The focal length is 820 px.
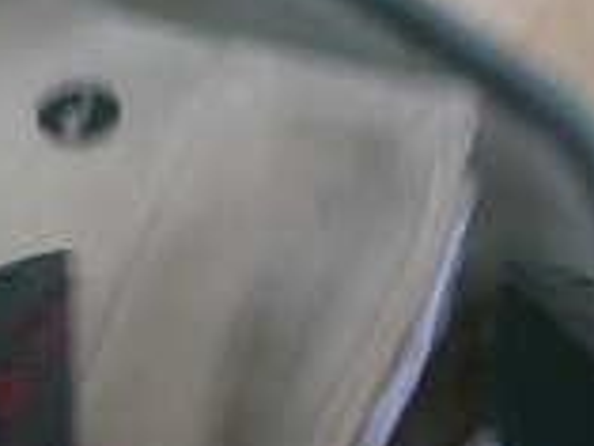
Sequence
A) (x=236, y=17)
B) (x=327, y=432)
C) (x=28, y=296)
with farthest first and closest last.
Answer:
1. (x=236, y=17)
2. (x=327, y=432)
3. (x=28, y=296)

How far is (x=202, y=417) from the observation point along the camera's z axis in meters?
0.11

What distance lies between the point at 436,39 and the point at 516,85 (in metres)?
0.02

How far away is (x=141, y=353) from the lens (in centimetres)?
11.5

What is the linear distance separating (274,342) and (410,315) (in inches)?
0.77

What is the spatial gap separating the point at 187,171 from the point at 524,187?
0.06 metres

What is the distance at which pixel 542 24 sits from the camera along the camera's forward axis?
282mm

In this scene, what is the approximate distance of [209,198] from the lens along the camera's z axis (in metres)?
0.14

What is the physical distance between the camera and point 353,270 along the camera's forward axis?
12.4 centimetres

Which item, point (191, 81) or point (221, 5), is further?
point (221, 5)

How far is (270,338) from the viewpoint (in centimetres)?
11.7

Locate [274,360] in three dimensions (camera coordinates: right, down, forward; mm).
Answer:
(-3, 19, 114)

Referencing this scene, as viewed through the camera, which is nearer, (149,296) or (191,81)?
(149,296)

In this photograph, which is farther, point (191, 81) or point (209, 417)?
point (191, 81)

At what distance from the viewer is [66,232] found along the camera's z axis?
0.13 metres

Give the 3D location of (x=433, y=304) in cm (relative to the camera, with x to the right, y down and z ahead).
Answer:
(1.9, 1.2, 12.1)

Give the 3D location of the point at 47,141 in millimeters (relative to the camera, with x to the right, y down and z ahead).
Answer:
(-44, -14, 142)

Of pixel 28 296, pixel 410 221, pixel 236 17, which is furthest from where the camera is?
pixel 236 17

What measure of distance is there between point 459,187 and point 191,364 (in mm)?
53

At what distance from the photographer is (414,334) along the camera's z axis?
0.12 m

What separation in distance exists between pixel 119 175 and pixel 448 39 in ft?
0.23

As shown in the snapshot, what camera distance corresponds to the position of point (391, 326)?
116mm
